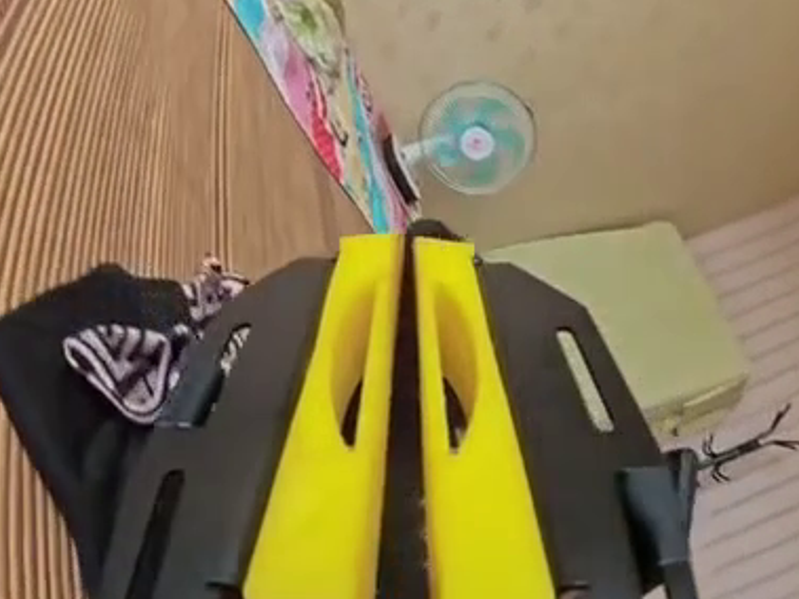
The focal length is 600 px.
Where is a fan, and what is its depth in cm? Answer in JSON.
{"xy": [473, 140], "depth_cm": 201.7}
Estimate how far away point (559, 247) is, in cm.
306.5
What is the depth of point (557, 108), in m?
2.44
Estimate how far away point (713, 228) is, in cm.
343.5
